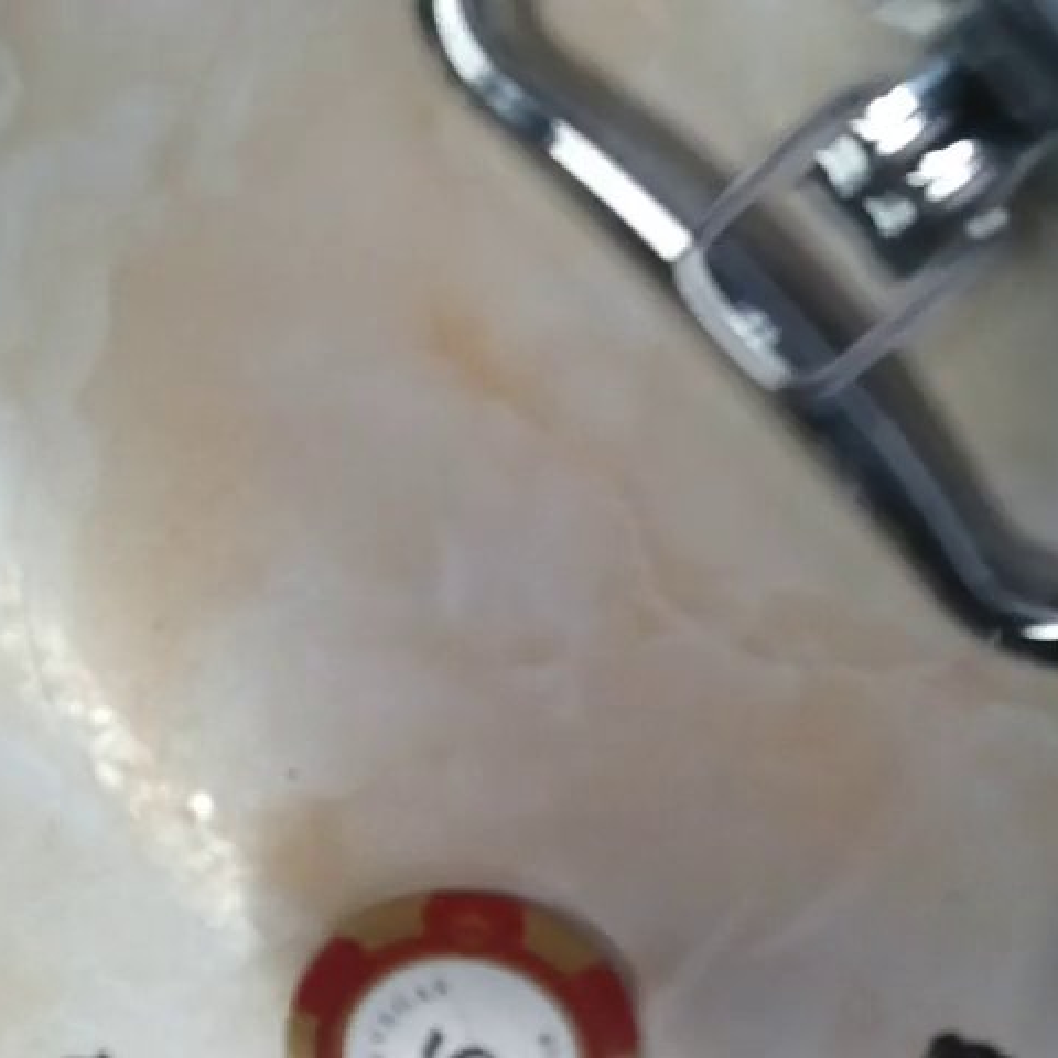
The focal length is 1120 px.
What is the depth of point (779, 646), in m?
0.115
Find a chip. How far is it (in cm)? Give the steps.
Location: (437, 975)
Opposite edges: (305, 975), (620, 975)
Size in the image = 620 - 305 = 315 px
True size ≈ 3.5 cm
Depth = focal length · true size / size in the image = 1120 · 3.5 / 315 = 12.4 cm
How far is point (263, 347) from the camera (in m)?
0.117
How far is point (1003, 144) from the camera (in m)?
0.089
